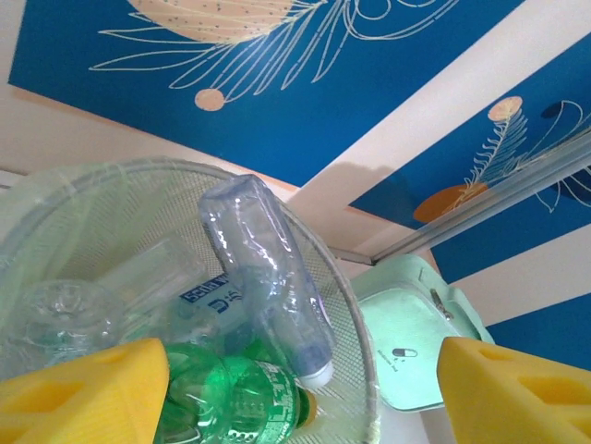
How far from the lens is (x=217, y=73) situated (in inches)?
16.35

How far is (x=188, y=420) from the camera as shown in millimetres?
189

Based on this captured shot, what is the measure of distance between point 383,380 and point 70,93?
0.640m

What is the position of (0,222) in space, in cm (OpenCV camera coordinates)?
(-14.0, 0.0, 17.1)

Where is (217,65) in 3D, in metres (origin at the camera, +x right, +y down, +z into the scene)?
(-0.088, -0.175, 0.406)

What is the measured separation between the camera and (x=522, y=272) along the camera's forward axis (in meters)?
0.719

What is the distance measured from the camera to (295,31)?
0.389 m

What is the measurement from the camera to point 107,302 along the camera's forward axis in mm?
252

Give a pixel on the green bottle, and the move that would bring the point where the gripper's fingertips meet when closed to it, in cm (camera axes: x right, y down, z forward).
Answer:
(222, 393), offset (-4.3, 6.1, 10.8)

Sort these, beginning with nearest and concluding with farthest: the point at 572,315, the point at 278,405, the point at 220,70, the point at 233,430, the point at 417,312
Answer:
the point at 233,430 → the point at 278,405 → the point at 220,70 → the point at 417,312 → the point at 572,315

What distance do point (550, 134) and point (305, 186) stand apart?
443mm

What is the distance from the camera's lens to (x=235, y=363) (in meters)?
0.235

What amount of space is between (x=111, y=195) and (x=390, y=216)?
639 mm

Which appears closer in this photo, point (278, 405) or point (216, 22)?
point (278, 405)

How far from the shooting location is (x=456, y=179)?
0.707 m

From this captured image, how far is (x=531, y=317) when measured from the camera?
0.691m

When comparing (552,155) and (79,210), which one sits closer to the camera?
(79,210)

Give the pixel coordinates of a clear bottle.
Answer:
(268, 268)

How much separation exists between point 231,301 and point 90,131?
0.314 meters
